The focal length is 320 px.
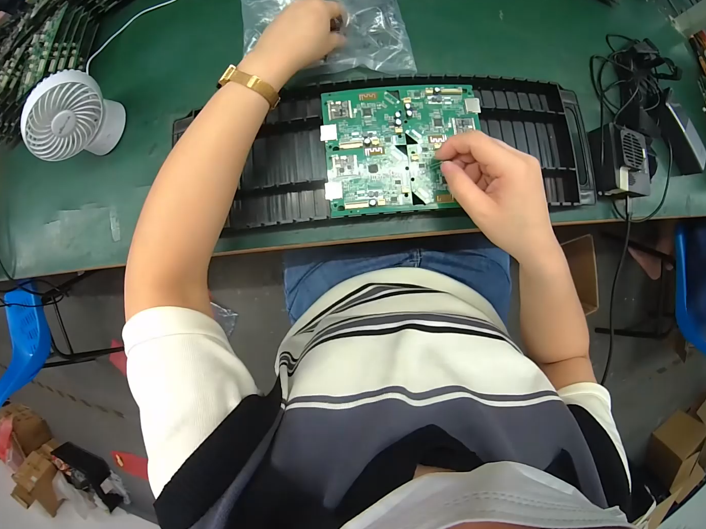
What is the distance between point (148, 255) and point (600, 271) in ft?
4.363

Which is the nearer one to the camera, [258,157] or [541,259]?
[541,259]

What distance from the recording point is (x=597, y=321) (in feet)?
3.237

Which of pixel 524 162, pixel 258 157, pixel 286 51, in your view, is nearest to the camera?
pixel 524 162

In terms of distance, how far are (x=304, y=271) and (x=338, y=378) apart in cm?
25.1

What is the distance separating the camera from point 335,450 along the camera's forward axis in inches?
7.46

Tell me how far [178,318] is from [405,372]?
0.593 feet

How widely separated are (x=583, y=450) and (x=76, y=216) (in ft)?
2.124

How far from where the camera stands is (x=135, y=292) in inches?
7.65

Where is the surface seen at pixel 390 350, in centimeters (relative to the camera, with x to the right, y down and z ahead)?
(3.3, 7.5, 26.7)

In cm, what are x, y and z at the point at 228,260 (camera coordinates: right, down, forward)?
(-44.3, -1.1, 105.6)

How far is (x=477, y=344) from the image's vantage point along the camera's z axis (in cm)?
27.2

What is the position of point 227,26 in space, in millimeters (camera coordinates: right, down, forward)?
(-171, -330, 314)

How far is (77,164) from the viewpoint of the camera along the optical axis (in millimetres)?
311

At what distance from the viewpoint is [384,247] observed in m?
0.437

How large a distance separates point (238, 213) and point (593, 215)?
0.408 meters

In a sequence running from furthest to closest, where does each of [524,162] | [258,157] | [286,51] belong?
[258,157] → [286,51] → [524,162]

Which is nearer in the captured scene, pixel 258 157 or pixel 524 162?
pixel 524 162

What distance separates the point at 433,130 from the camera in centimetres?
25.6

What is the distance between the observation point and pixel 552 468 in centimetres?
16.5

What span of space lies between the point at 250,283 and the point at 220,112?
0.923 meters

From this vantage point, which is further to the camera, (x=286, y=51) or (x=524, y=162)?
(x=286, y=51)

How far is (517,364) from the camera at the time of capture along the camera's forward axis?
25.5 centimetres
